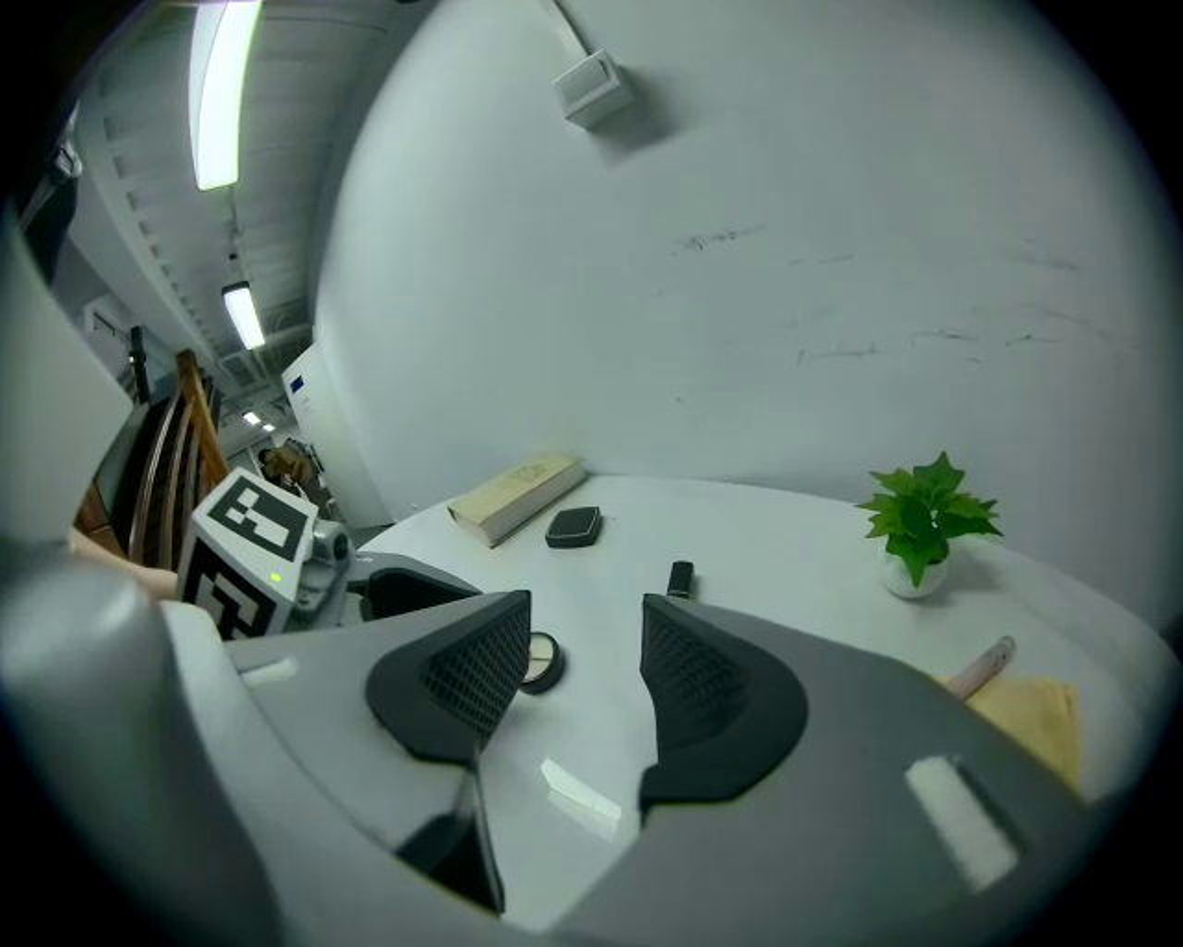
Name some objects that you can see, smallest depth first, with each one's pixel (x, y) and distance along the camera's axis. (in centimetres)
- small black object: [546, 666]; 18.5 cm
- small black object: [681, 579]; 22.7 cm
- small black object: [575, 528]; 35.1 cm

